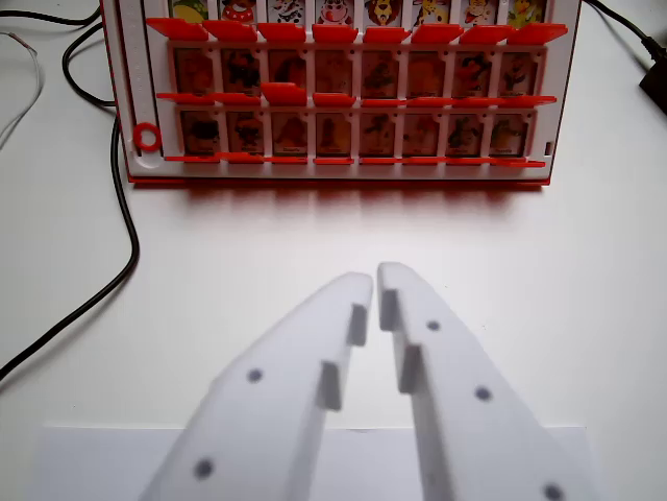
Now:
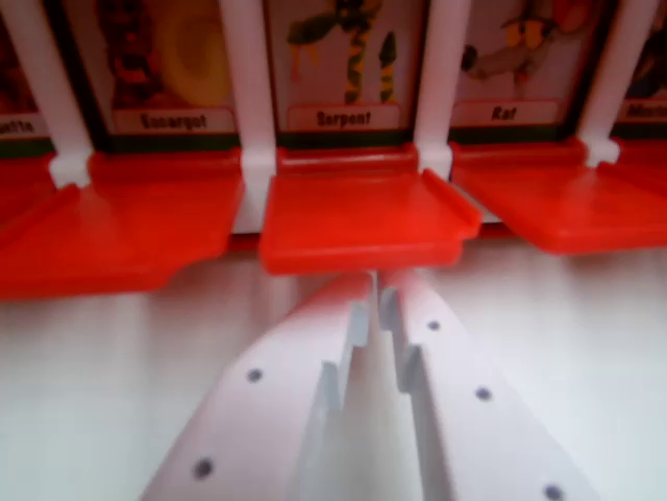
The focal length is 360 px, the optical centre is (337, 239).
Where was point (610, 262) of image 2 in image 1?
[459, 197]
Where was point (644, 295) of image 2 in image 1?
[470, 207]
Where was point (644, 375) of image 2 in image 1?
[468, 227]
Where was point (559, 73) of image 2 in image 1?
[429, 140]
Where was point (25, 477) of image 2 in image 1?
[283, 238]
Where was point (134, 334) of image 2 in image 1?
[314, 207]
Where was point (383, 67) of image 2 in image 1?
[385, 138]
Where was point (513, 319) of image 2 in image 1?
[426, 210]
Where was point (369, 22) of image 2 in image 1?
[382, 128]
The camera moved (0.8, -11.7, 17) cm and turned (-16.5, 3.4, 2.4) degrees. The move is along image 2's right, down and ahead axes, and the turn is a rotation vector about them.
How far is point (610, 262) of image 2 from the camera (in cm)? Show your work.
In image 1: (459, 197)
Lens distortion: small
Without the rotation = (459, 197) rotated by (16.5, -3.4, -2.4) degrees = (440, 82)
Disparity in y = 82 - 262 = -180 px
Pixels from centre = 82 - 239 = -157 px
Depth = (focal length × move down - pixels from centre × move ahead) / disparity = (360 × (-11.7) - (-157) × 17) / (-180) = (-4212 - (-2669)) / (-180) = -1543 / (-180) = 8.6 cm
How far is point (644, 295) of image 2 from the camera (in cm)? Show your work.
In image 1: (470, 207)
Lens distortion: small
Without the rotation = (470, 207) rotated by (16.5, -3.4, -2.4) degrees = (451, 93)
Disparity in y = 93 - 295 = -202 px
Pixels from centre = 93 - 239 = -146 px
Depth = (focal length × move down - pixels from centre × move ahead) / disparity = (360 × (-11.7) - (-146) × 17) / (-202) = (-4212 - (-2482)) / (-202) = -1730 / (-202) = 8.6 cm
